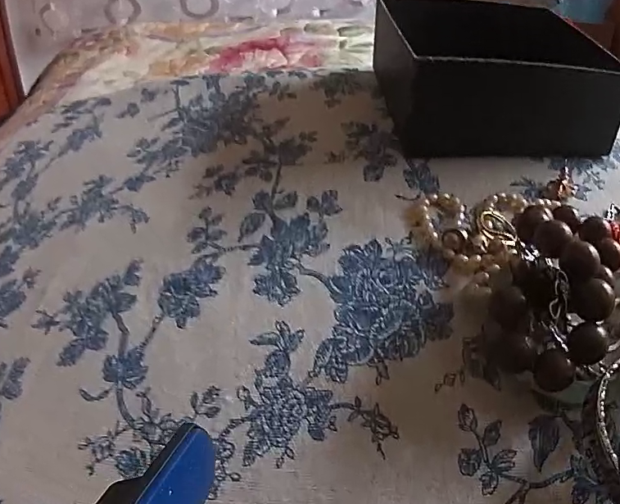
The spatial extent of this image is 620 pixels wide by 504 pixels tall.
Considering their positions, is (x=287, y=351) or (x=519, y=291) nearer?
(x=519, y=291)

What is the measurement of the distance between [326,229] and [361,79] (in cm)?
16.2

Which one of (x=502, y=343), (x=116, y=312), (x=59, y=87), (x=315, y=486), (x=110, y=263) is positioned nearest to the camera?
(x=315, y=486)

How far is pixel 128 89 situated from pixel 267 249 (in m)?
0.214

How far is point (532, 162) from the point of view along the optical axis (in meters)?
0.253

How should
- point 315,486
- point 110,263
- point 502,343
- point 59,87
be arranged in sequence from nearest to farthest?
1. point 315,486
2. point 502,343
3. point 110,263
4. point 59,87

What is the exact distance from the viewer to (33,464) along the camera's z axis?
14.2 centimetres

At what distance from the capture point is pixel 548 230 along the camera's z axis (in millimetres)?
154

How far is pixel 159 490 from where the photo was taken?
87mm

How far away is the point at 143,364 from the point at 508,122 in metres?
0.204

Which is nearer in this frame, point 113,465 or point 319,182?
point 113,465

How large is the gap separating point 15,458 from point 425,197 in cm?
20.5

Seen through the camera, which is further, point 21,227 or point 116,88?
point 116,88

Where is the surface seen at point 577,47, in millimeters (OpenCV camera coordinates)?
(164, -136, 273)

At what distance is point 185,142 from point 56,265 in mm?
107

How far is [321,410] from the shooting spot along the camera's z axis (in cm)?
15.3

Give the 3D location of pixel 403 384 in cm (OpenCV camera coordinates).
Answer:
(3.0, 4.3, 15.8)

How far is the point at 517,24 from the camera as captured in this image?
1.033ft

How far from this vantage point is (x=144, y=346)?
0.177 m

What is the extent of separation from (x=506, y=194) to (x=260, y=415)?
15.3 cm

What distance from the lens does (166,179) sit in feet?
0.837

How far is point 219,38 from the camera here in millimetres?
1252

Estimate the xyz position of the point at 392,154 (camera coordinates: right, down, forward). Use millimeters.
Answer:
(43, -52, 261)
